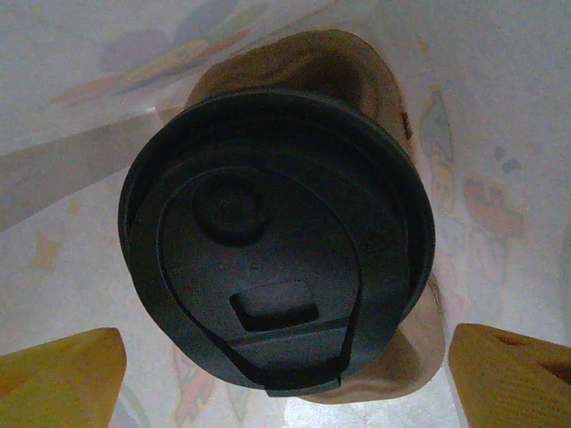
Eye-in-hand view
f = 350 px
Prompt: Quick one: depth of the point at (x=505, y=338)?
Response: 0.080 m

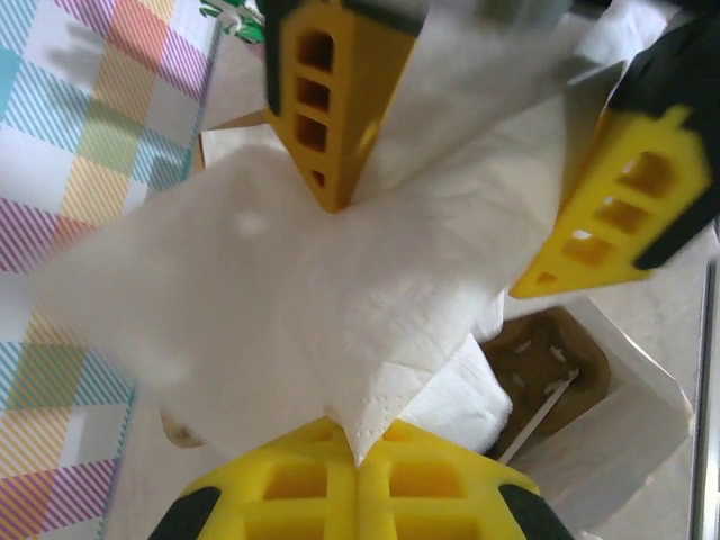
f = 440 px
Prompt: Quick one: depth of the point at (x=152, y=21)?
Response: 0.695 m

